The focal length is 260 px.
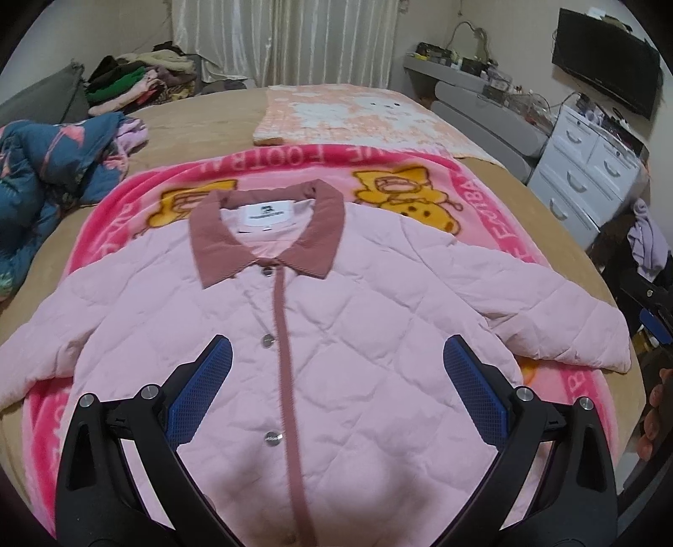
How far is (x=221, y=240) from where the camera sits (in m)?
0.318

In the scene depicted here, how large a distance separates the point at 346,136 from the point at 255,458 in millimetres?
721

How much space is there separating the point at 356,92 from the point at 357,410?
138.7 cm

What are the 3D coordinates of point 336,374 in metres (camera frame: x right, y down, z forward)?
(0.000, 0.101, 0.231)

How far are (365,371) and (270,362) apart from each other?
0.092 meters

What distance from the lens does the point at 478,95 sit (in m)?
1.365

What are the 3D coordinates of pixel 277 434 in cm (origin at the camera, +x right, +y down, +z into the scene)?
(-5.1, 14.4, 18.8)

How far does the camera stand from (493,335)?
0.816 feet

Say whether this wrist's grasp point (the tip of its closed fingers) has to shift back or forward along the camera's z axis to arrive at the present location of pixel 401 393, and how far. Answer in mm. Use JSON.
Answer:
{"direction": "forward", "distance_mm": 88}

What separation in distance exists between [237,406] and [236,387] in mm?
19

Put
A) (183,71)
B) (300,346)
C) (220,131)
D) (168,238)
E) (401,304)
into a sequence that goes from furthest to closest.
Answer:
(183,71) > (220,131) > (168,238) > (401,304) > (300,346)

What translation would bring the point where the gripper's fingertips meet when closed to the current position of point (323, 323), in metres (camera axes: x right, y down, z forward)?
(-0.013, 0.023, 0.137)

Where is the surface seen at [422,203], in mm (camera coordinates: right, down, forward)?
(163, -121, 457)

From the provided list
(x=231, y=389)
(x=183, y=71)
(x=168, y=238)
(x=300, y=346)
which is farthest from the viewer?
(x=183, y=71)

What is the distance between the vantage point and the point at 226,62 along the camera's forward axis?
1.665m

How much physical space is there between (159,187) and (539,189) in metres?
1.634

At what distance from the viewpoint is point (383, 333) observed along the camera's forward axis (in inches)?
10.27

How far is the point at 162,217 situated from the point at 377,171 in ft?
1.441

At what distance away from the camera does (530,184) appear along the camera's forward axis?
1.112 m

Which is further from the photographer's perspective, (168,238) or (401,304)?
(168,238)

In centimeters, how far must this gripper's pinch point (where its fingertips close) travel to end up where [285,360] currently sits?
13.0

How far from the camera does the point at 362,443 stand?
186mm

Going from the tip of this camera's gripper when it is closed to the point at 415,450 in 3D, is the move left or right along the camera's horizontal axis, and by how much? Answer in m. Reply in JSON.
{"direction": "right", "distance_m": 0.071}

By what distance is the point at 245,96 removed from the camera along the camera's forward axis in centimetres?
101.5

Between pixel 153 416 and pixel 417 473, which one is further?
pixel 417 473

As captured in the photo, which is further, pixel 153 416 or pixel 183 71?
pixel 183 71

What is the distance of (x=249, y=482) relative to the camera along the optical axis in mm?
152
